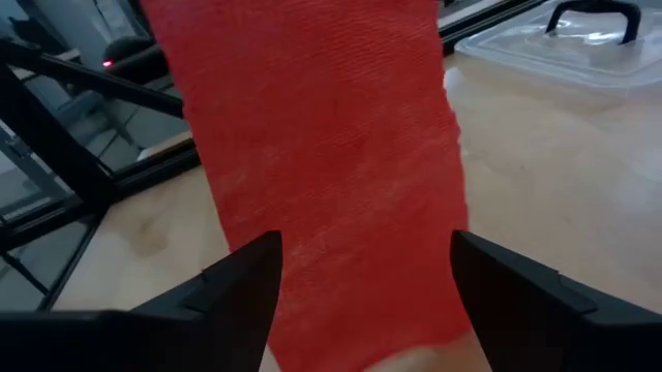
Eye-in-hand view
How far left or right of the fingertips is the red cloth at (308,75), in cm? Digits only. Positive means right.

-2.0

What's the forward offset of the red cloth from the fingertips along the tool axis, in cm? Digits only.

3.6

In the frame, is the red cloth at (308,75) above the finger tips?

yes

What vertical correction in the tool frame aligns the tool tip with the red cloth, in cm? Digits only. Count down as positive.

-5.1

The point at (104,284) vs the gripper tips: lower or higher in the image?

lower

